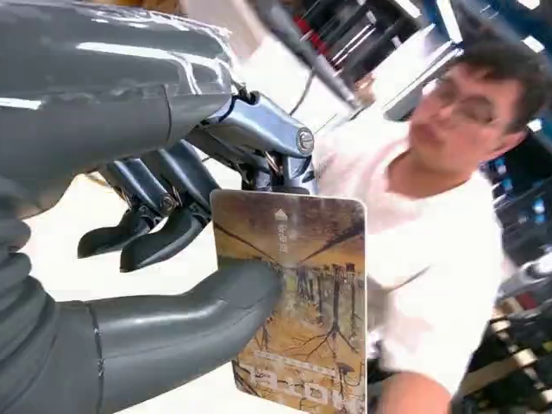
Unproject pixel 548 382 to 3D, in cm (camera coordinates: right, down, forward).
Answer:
(114.1, 73.5, 150.2)

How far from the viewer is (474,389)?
5.513 feet

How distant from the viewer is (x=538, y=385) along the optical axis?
154.1 centimetres

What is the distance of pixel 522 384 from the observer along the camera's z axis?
61.85 inches

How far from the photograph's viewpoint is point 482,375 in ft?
5.483

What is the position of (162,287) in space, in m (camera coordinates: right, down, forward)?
(-0.126, 0.090, 0.413)

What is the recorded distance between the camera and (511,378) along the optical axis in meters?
1.601

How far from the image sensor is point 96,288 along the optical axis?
351 millimetres

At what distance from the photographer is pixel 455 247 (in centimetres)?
57.5

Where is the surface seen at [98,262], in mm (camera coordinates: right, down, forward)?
(-177, 56, 371)

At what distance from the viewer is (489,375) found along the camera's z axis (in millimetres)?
1652

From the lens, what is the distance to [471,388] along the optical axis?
1689 millimetres
